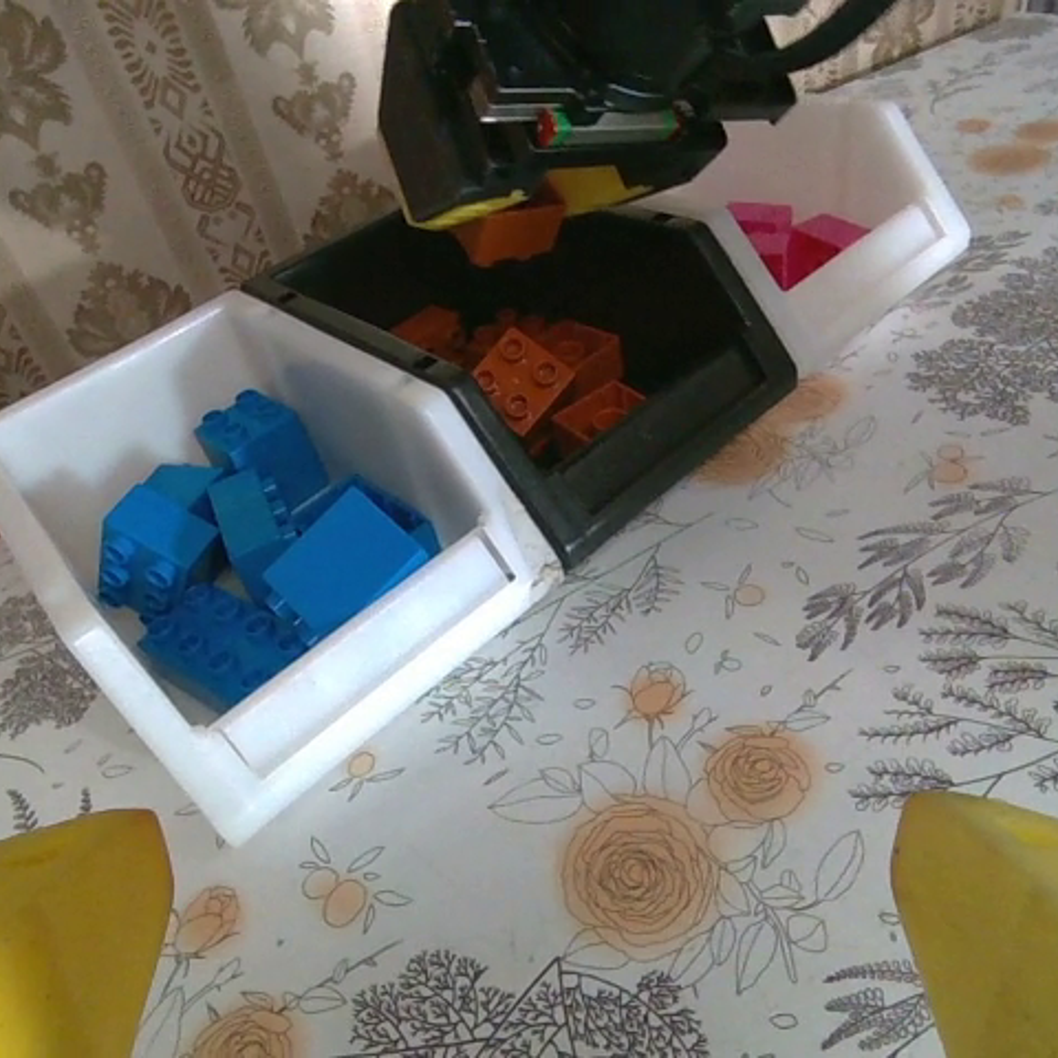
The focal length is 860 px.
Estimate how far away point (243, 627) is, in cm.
27.5
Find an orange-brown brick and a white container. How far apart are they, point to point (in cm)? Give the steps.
Orange-brown brick: at (521, 380), depth ≈ 32.5 cm
White container: at (47, 463), depth ≈ 31.3 cm
Offset across the image ≈ 17.7 cm
Depth offset = 32.5 − 31.3 = 1.2 cm
Total distance = √(offset across the image² + depth offset²) = √(17.7² + 1.2²) = 17.7 cm
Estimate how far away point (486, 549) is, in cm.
25.6
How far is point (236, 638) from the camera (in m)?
0.278
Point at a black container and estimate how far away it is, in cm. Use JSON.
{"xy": [649, 276], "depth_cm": 32.5}
